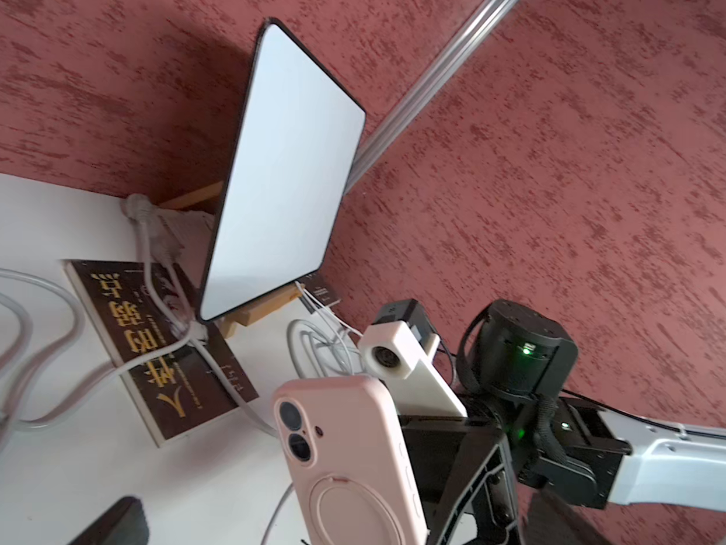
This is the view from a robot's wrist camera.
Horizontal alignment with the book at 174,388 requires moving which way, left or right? left
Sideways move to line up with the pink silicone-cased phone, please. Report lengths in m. 0.009 right
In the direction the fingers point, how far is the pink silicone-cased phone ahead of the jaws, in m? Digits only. 0.076
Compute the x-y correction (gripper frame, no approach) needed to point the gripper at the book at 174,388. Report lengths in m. 0.166 left, 0.180 down
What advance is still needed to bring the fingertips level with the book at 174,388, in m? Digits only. 0.257
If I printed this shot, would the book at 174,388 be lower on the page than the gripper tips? no
